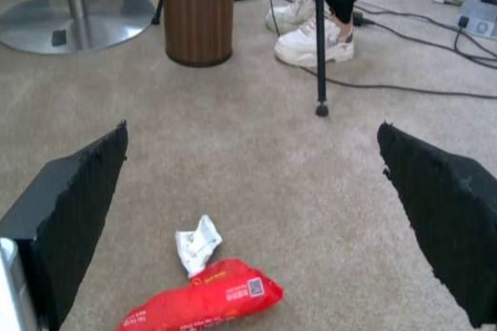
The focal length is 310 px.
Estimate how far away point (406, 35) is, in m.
1.24
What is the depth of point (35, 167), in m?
0.65
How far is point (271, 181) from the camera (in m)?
0.65
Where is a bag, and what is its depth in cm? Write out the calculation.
Pixel: (203, 302)
Edges: (118, 324), (269, 277)
Span in the image = sqrt((269 - 118)^2 + (324 - 277)^2) = 158 px
True span ≈ 21.8 cm
Distance = focal length * true span / span in the image = 310 * 21.8 / 158 = 42.8 cm
